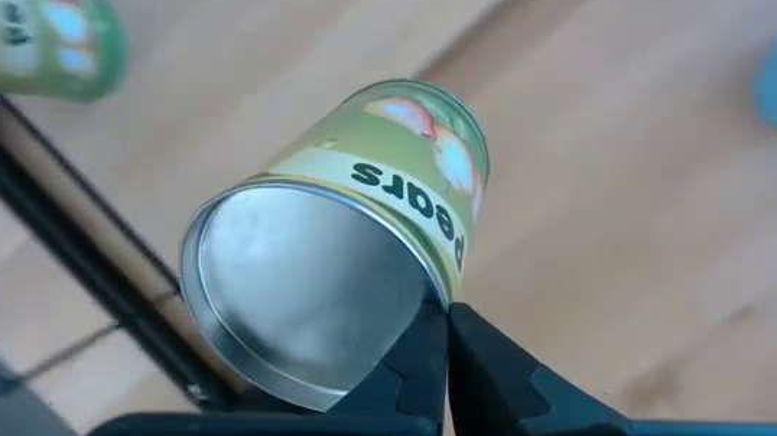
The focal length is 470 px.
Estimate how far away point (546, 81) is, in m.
0.309
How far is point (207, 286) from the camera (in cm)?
13.1
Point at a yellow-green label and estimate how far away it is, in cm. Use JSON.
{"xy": [393, 152], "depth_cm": 12.2}
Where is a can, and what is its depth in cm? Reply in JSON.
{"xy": [324, 247], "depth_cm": 12.8}
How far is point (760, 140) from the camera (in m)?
0.308
